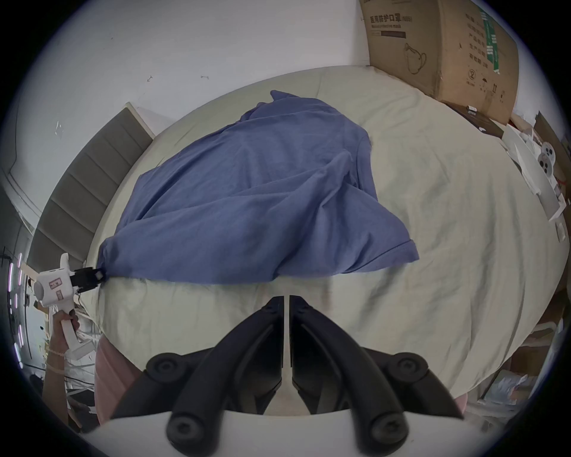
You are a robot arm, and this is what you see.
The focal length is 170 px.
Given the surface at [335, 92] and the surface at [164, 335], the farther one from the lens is the surface at [335, 92].
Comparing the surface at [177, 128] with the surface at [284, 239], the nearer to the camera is the surface at [284, 239].
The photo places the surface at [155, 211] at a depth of 28 centimetres.
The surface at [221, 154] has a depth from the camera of 30 centimetres.
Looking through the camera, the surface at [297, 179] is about 19 centimetres away.
